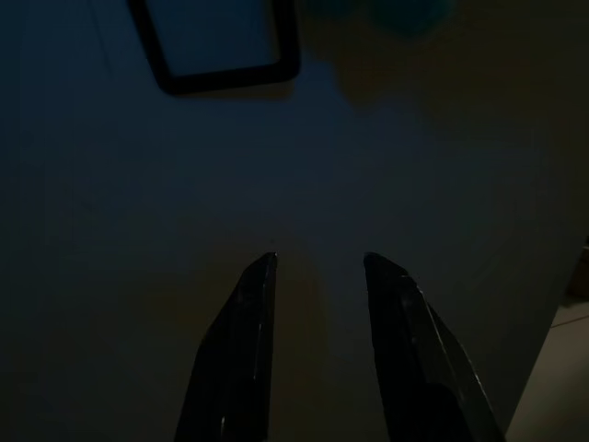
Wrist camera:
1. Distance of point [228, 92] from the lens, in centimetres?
Close to 15.6cm.
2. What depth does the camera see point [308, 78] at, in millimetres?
I'd estimate 156mm.
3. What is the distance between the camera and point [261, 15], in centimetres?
Roughly 14.0cm from the viewpoint.
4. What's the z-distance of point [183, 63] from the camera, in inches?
It's 5.8in away.
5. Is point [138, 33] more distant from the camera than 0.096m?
Yes
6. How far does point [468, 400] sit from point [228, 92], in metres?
I'd say 0.138m.
